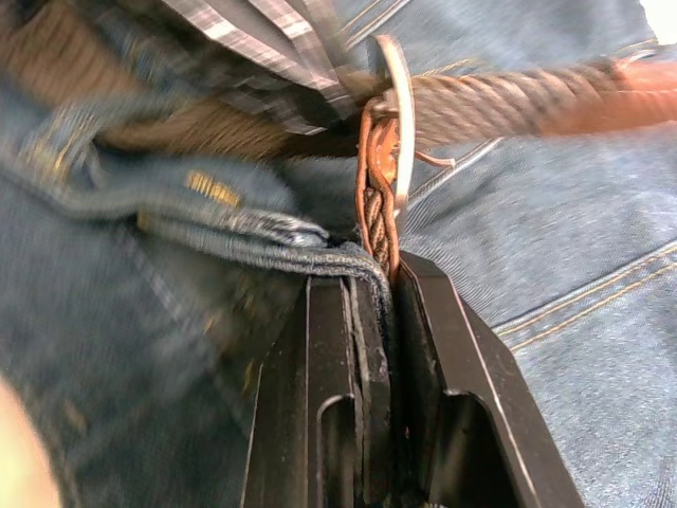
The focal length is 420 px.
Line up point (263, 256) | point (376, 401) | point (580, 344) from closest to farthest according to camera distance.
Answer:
point (376, 401), point (263, 256), point (580, 344)

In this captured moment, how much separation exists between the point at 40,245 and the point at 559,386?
0.565 feet

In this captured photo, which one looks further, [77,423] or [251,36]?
[77,423]

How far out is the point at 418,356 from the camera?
0.213 ft

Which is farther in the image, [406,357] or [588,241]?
[588,241]

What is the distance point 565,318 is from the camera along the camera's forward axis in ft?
0.53

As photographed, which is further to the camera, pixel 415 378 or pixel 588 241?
pixel 588 241

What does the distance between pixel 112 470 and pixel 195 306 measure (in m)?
0.04

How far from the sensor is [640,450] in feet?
0.50

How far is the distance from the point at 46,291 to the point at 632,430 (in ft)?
0.66

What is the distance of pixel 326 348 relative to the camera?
0.205 feet

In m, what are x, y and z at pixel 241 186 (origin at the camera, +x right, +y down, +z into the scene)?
(-0.028, -0.019, 0.119)

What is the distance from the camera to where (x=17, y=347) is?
0.322ft

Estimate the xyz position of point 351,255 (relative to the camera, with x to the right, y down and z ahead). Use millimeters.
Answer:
(2, 1, 78)

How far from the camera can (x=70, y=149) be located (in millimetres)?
110

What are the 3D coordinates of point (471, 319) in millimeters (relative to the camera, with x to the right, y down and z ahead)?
(22, 11, 68)

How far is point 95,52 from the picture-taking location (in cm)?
11.6

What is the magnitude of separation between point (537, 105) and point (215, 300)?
9.1 centimetres

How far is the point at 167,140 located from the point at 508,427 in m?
0.11

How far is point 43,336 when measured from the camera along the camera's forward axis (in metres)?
0.10

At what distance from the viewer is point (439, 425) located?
6.0cm

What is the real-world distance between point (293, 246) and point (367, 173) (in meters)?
0.02

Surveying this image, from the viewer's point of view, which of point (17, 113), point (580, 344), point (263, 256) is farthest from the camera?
point (580, 344)
